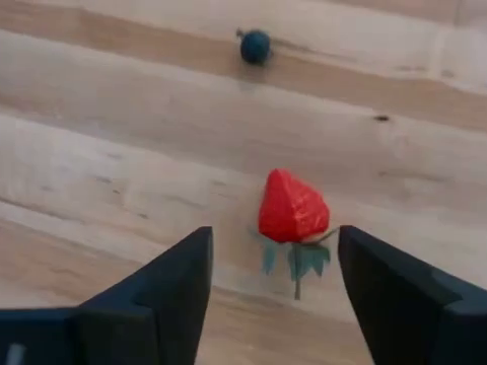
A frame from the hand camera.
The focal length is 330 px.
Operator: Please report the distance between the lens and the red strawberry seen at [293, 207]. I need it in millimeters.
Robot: 137 mm
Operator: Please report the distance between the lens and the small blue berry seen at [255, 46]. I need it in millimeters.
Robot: 152 mm
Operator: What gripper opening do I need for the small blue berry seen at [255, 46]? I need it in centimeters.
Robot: 1.4 cm
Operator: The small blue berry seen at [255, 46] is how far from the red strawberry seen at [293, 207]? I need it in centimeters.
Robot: 7.7 cm
